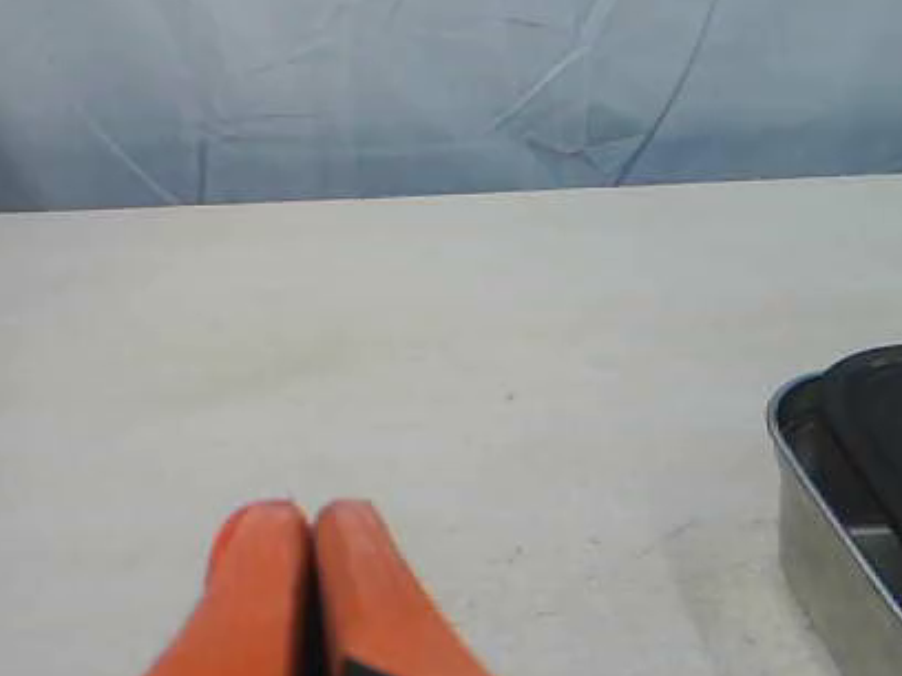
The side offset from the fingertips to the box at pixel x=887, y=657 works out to 15.8 cm to the right.
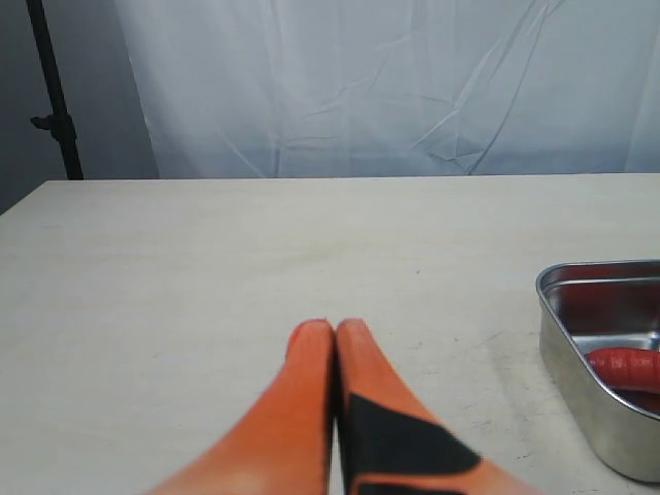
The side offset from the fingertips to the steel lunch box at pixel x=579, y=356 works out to 14.2 cm to the right.
